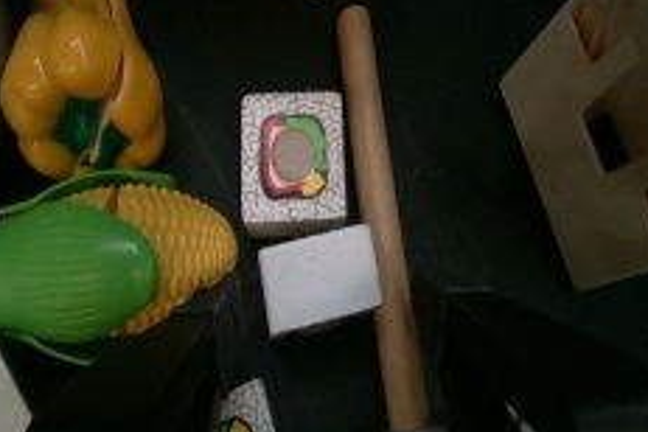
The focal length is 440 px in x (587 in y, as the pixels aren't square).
In the real world, how long is the plain white block in inches? Just the number.
=> 1.4
Okay, the plain white block versus the wooden mallet: which one's closer to the camera?
=> plain white block
What is the direct line distance between the plain white block at (318, 284) and the yellow pepper at (79, 68) in inches? Just the number.
=> 3.6
